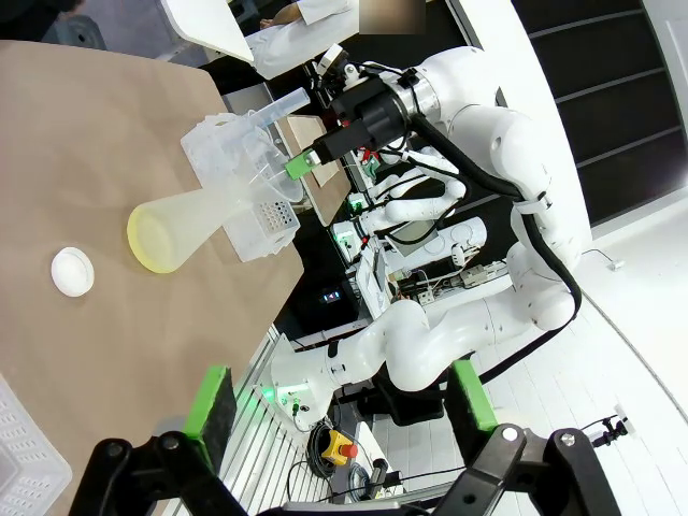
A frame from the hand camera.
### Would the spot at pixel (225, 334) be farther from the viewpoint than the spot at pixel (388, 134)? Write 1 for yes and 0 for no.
1

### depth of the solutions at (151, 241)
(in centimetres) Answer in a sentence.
From the lens, the solutions at (151, 241) are about 50.1 centimeters away.

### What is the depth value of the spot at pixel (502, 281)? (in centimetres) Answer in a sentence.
Measured from the camera, the spot at pixel (502, 281) is 470.1 centimeters away.

